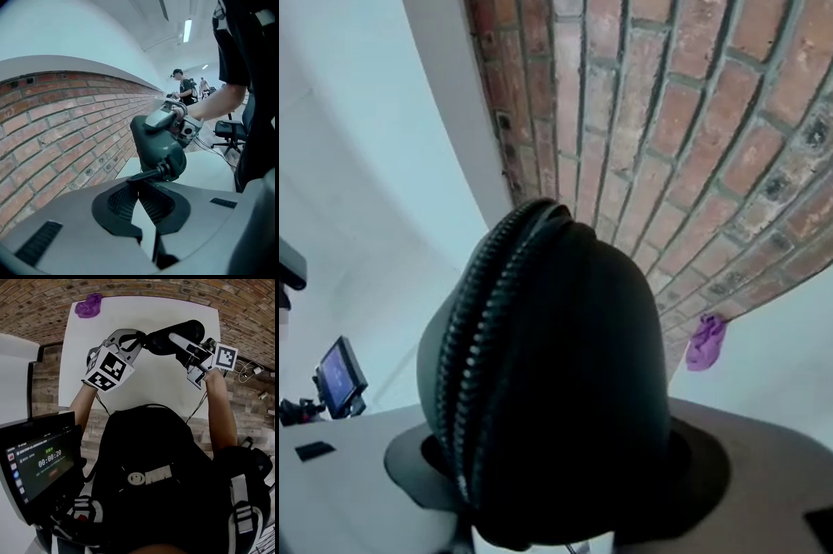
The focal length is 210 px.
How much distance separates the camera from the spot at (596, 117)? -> About 11.6 in.
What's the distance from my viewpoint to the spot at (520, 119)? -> 15.1 in.
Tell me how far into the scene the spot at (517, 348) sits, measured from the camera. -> 2.7 in or so.
